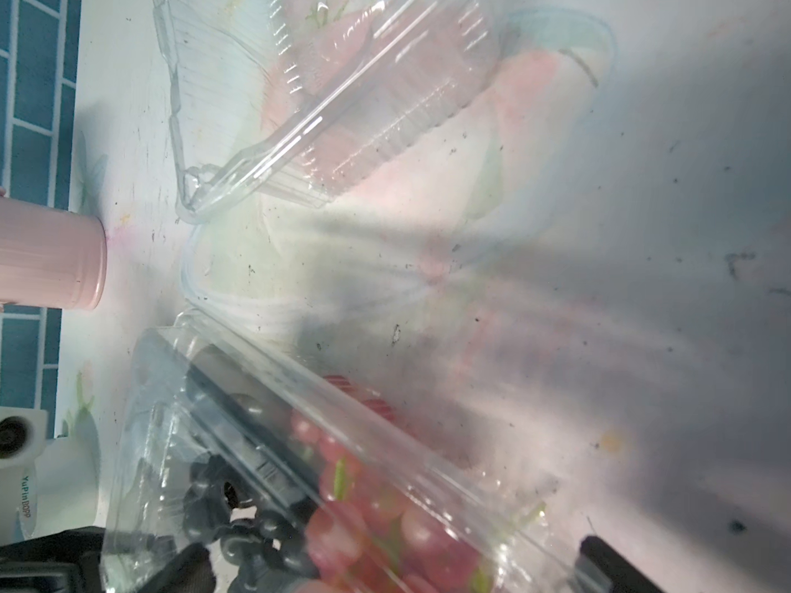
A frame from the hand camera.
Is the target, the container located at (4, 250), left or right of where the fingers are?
Left
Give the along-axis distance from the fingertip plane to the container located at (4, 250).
Approximately 0.245 meters
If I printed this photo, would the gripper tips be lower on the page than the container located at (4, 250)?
Yes
